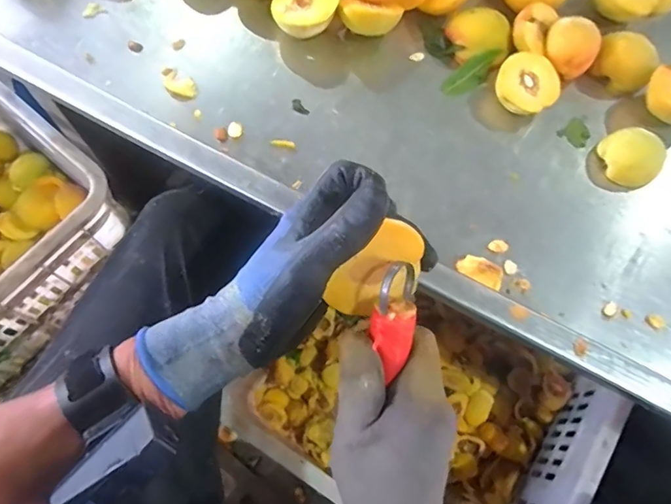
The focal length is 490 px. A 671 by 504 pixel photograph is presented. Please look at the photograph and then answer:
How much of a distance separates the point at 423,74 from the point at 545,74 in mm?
110

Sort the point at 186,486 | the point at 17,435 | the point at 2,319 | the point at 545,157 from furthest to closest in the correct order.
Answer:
1. the point at 2,319
2. the point at 545,157
3. the point at 186,486
4. the point at 17,435

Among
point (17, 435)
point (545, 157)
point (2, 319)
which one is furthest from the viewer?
point (2, 319)

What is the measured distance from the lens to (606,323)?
40.5cm

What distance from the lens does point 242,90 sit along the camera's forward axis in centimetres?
47.0

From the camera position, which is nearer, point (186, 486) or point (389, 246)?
point (389, 246)

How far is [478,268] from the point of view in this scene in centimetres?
39.8

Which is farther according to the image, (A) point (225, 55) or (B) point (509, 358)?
(B) point (509, 358)

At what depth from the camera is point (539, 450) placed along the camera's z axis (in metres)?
0.590

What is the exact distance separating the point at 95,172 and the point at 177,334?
0.374m

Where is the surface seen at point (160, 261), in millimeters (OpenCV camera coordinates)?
(-153, 9, 426)

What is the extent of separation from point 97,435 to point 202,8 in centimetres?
42.7

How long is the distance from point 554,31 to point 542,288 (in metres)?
0.242

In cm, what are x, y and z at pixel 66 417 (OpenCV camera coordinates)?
(-15.1, 9.3, 27.0)

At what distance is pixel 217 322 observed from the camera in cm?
27.7

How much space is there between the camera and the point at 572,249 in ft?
1.429

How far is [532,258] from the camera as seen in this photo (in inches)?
16.88

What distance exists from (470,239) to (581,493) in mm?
264

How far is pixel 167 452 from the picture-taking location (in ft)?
0.807

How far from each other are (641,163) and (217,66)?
0.397 metres

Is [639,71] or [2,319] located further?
[2,319]

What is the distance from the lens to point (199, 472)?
42.1cm

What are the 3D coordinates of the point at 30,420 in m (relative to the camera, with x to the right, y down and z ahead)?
(-0.172, 0.095, 0.271)
